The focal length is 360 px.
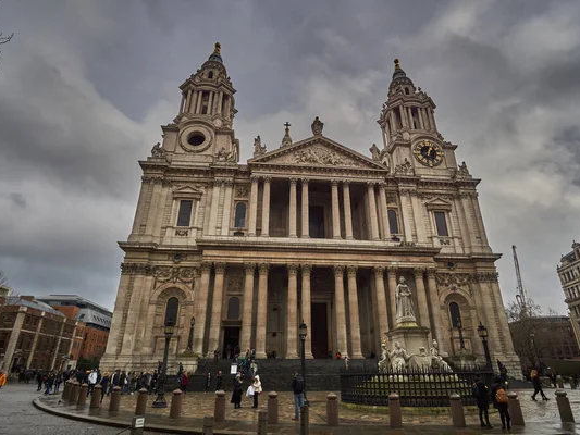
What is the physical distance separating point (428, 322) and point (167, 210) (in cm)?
2479

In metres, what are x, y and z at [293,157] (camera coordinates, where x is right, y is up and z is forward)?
(0.34, 5.88, 34.98)

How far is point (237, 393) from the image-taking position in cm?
1460

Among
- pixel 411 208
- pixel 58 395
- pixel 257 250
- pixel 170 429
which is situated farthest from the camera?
pixel 411 208

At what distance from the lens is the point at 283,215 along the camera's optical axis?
36426 mm

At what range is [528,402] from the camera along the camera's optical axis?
50.4ft

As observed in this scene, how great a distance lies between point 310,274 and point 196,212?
39.2 ft

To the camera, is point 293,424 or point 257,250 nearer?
point 293,424

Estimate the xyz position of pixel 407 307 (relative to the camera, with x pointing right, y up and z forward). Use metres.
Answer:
(5.22, -3.98, 15.73)

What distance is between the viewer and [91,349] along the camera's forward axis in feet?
254

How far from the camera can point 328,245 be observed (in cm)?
2956

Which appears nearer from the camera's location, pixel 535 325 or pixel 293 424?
pixel 293 424

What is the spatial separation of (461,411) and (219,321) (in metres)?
20.4

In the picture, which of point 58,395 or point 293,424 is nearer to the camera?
point 293,424

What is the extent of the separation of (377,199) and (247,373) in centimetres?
2059

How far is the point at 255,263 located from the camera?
94.1 ft

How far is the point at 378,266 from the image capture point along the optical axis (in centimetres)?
2938

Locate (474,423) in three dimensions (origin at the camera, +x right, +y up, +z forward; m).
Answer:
(5.33, -5.95, 10.15)

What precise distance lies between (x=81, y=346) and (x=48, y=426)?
74602mm

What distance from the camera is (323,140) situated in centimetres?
3571

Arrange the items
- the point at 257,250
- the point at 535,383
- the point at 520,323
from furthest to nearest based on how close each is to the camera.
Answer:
the point at 520,323 → the point at 257,250 → the point at 535,383

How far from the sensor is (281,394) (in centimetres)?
2005

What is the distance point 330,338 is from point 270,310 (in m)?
5.78
